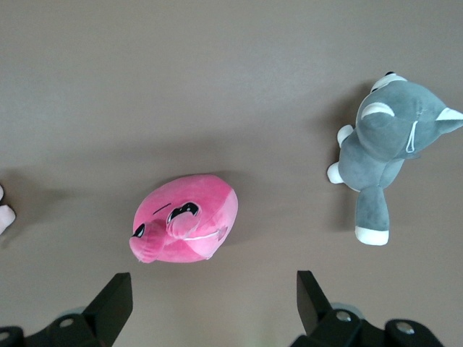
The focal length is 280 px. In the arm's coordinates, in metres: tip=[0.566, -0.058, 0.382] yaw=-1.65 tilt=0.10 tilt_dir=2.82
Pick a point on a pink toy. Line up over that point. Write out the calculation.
Pink toy: at (187, 228)
Where the gripper would land: (230, 163)
Error right in the image ≈ -0.052 m
Error up in the image ≈ -0.053 m
Image right, in the arm's axes = (cos(yaw), sin(yaw)) = (cos(-1.65), sin(-1.65)) = (-0.079, -0.997)
Image up, in the arm's axes = (-sin(yaw), cos(yaw)) = (0.997, -0.079)
Move = error right × image right + error up × image up = -0.052 × (-0.079, -0.997) + (-0.053) × (0.997, -0.079) = (-0.049, 0.056) m
Target = tip + move = (0.566, -0.058) + (-0.049, 0.056) = (0.517, -0.002) m
Distance to move = √((-0.049)² + 0.056²) = 0.074 m
Already lined up (within 0.02 m)? 0.074 ≥ 0.02, so no
